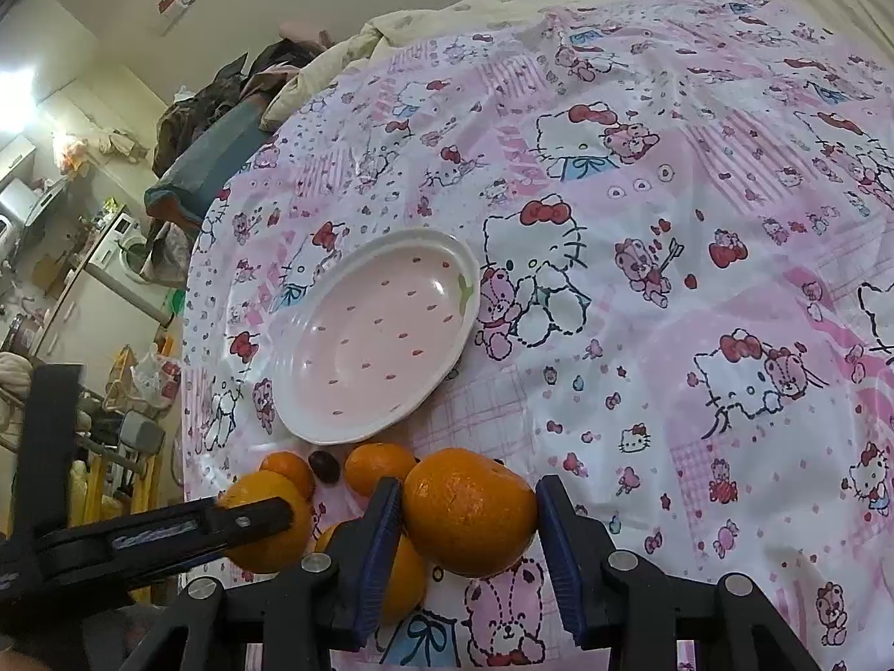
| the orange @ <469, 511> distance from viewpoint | 11 cm. |
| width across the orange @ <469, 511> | 4 cm. |
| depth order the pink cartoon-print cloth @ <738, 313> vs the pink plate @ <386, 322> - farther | The pink plate. |
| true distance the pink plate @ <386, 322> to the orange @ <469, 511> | 24 cm. |
